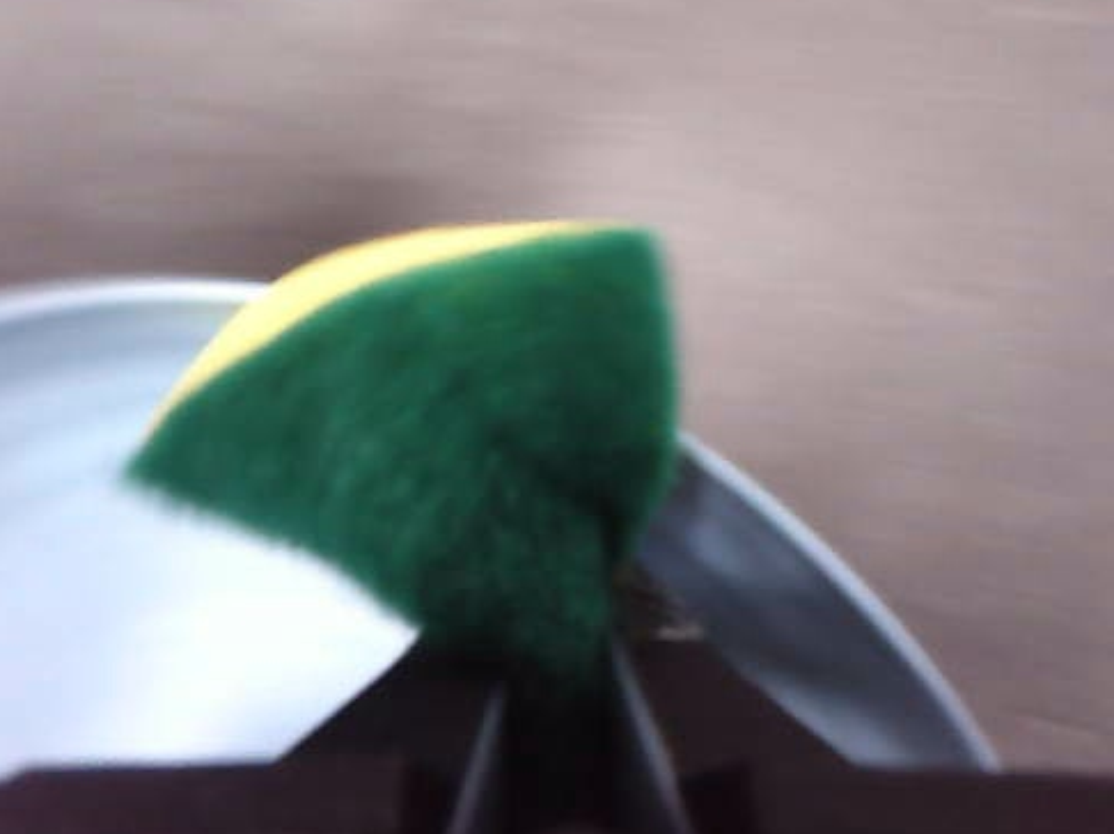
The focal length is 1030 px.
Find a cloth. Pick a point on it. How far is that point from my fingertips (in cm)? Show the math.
Where the fingertips would meet: at (555, 565), depth ≈ 13.4 cm
Cloth: at (459, 441), depth ≈ 9.9 cm
Forward = object depth - fingertip depth = 9.9 - 13.4 = -3.5 cm
Right of the fingertips ≈ -0.9 cm
Down from the fingertips ≈ -1.9 cm
Distance = sqrt(forward^2 + right^2 + down^2) = sqrt((-3.5)^2 + (-0.9)^2 + (-1.9)^2) = 4.1 cm
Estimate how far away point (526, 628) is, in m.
0.101
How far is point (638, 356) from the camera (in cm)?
10.2
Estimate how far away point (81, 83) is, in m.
0.352
